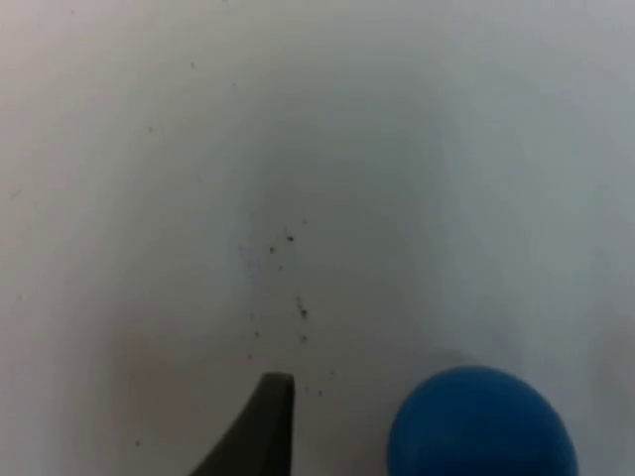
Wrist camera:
(1) How far off is the ball @ column 481, row 421 from whoever took this picture in cm? Answer in a sentence.
Solution: Relative to the camera, the ball @ column 481, row 421 sits at a depth of 13.2 centimeters.
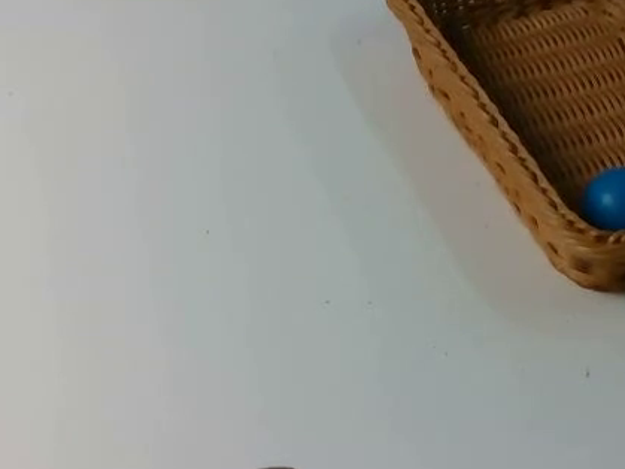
(2) How far off is the basket @ column 490, row 141 from whoever took this picture in cm? Answer in a sentence.
Solution: Relative to the camera, the basket @ column 490, row 141 sits at a depth of 50.2 centimeters.
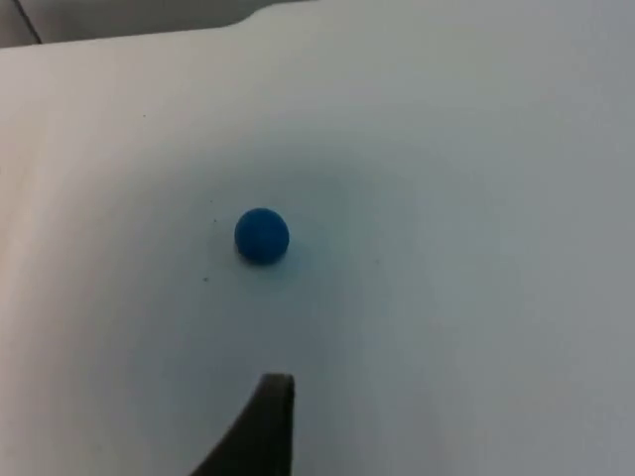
(3) How far off is the surface at column 401, row 307 from whoever took this picture in cm? Answer in a sentence.
Solution: Relative to the camera, the surface at column 401, row 307 sits at a depth of 45.6 centimeters.
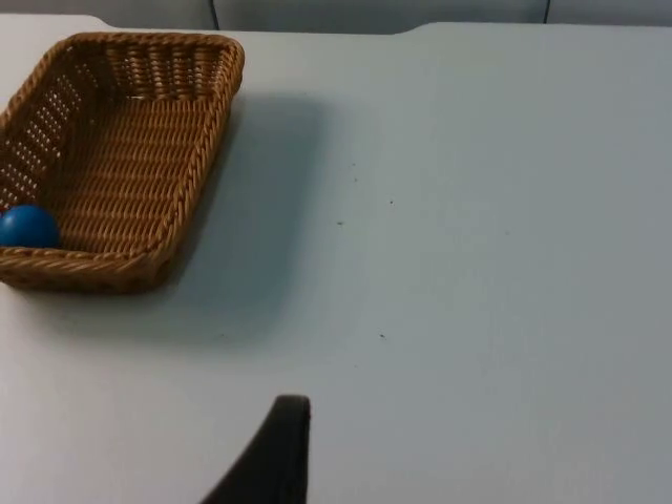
(4) How far off is the basket @ column 204, row 158 from whoever took this picture in cm? Answer in a sentence.
Solution: Relative to the camera, the basket @ column 204, row 158 sits at a depth of 51.7 centimeters.
